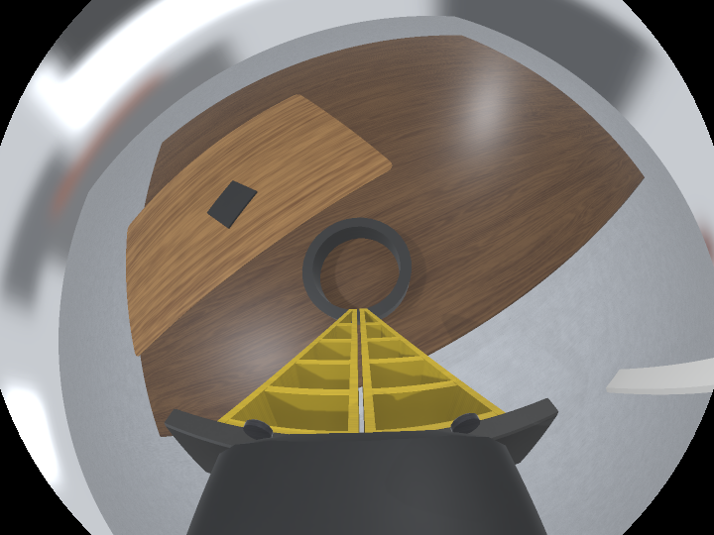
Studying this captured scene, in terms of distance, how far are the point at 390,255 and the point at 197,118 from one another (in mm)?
632

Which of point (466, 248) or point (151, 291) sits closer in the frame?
point (466, 248)

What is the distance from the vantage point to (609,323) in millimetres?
675

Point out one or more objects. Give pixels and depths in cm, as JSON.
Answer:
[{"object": "tile", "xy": [231, 203], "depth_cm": 27.8}]

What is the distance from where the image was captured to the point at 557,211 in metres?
0.211

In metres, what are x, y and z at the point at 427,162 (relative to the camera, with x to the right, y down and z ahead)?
(0.086, -0.127, 0.257)

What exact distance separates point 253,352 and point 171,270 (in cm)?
18.8

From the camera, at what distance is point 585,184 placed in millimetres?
217

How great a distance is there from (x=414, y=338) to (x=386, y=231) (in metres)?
0.098

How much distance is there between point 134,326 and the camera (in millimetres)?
243

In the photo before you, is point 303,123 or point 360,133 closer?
point 360,133

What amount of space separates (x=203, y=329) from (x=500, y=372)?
0.967 metres

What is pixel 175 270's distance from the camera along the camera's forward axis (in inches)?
10.26

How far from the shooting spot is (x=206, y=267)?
0.828ft

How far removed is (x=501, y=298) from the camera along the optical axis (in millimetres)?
192

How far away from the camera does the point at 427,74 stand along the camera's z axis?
34.3 centimetres

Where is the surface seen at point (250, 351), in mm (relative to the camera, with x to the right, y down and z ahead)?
(-107, 84, 210)

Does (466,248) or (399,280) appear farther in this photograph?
(466,248)
